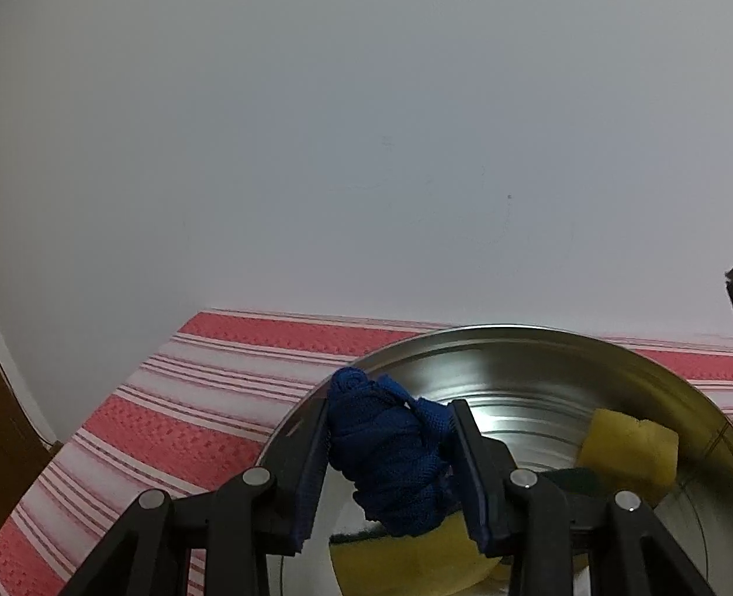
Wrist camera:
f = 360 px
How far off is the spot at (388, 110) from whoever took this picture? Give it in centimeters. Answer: 32.5cm
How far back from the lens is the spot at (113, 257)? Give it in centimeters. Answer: 48.0cm
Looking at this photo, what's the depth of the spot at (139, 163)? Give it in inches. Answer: 15.8in
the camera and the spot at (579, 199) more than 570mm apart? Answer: No
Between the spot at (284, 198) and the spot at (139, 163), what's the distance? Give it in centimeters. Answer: 23.5cm
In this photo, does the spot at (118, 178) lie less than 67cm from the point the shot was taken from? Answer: Yes
